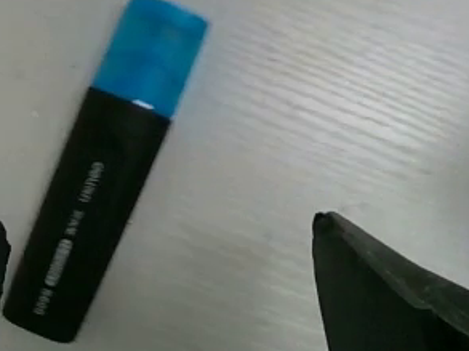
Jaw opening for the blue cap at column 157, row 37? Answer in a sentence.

A gripper closing on the blue cap at column 157, row 37 needs an opening of about 0.025 m.

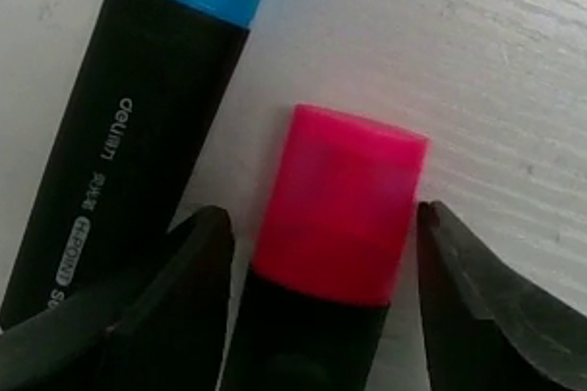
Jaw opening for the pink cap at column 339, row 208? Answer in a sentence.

A gripper closing on the pink cap at column 339, row 208 needs an opening of about 0.025 m.

